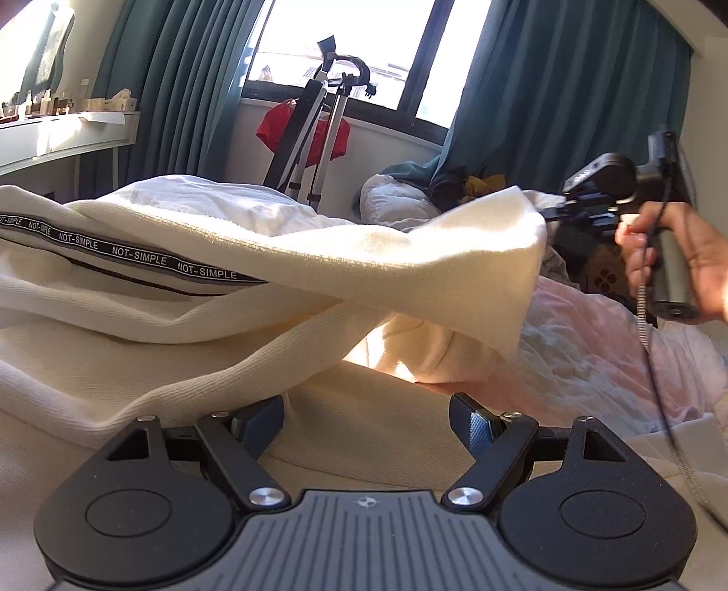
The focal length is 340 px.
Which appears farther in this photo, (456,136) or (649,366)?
(456,136)

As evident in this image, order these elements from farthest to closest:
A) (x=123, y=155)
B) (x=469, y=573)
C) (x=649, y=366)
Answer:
1. (x=123, y=155)
2. (x=649, y=366)
3. (x=469, y=573)

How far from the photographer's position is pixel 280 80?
51.62 inches

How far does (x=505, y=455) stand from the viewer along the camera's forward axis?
7.5 centimetres

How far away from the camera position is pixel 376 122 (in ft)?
4.564

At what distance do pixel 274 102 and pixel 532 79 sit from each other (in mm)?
1190

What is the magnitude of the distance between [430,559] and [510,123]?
1621 mm

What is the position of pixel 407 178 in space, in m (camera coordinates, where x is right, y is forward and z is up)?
(0.158, 1.240, 0.537)

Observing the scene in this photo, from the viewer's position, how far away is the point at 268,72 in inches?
50.26

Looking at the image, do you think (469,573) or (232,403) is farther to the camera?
(232,403)

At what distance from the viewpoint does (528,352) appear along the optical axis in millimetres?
351

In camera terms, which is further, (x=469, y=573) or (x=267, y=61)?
(x=267, y=61)

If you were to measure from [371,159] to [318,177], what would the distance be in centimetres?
35.4

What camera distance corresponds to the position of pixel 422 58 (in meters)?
1.277

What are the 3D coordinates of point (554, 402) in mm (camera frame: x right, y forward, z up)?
(183, 286, -84)

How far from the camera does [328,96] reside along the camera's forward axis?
1024mm

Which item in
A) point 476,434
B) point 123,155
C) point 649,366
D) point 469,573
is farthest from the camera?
point 123,155

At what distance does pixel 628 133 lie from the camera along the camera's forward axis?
1215 mm

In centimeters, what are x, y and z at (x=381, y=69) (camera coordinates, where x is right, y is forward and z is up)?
(6.7, 133.6, 120.9)

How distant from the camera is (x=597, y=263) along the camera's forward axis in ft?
4.539

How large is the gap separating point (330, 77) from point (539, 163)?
3.372ft

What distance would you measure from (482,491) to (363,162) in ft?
4.974

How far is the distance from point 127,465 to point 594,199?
36.7 centimetres
